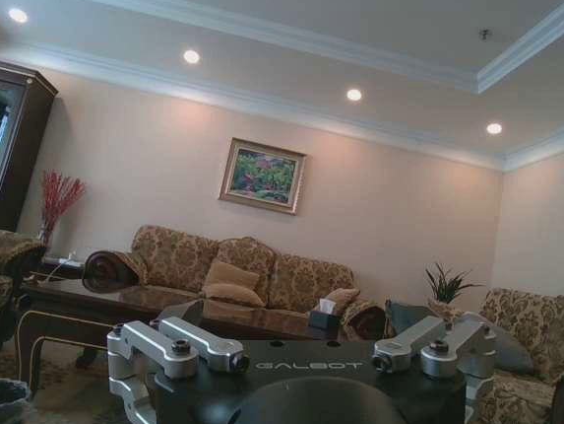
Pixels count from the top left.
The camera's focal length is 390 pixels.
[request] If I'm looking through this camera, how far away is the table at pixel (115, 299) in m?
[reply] 1.62 m.
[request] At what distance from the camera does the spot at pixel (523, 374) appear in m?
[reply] 2.11 m.
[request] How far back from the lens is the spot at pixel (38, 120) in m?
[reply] 3.55 m.
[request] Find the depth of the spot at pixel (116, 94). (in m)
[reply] 3.83 m.
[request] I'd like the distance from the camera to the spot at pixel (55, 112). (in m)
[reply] 3.73 m.
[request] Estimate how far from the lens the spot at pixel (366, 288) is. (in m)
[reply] 3.83 m.
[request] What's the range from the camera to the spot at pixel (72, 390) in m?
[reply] 1.81 m.
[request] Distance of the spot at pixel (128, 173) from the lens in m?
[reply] 3.73 m.
